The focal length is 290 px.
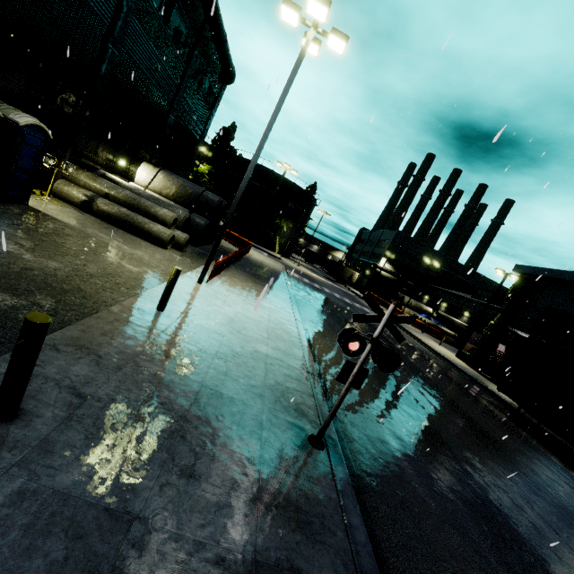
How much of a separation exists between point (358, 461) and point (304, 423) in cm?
136

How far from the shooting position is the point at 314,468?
4535 millimetres

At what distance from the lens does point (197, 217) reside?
19281 mm

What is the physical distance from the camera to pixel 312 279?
39812 mm

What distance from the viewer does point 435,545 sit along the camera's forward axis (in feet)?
15.0

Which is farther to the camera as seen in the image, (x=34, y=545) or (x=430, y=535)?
(x=430, y=535)

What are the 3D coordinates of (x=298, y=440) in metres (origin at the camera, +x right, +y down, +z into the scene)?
(0.20, 2.68, 4.99)

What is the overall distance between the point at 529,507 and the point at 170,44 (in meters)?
26.9

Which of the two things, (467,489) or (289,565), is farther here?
(467,489)

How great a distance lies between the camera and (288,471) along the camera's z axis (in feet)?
13.9

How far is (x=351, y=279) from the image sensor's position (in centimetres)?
6338

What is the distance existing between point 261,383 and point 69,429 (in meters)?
3.57

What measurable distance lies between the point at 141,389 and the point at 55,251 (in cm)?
613

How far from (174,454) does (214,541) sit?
1.09m

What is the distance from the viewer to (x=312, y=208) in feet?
181

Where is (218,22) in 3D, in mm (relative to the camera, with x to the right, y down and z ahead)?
(-4471, -17213, 18703)

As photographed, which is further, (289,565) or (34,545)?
(289,565)

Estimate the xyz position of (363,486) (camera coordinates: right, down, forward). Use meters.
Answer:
(1.36, 3.54, 5.10)

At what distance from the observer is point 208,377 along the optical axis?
5.52 metres

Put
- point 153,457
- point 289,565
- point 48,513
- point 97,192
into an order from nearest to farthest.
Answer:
point 48,513 → point 289,565 → point 153,457 → point 97,192

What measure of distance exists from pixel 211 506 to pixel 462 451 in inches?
334

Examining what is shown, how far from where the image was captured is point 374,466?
5.80 meters

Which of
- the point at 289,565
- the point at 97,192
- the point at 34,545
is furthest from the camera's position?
the point at 97,192
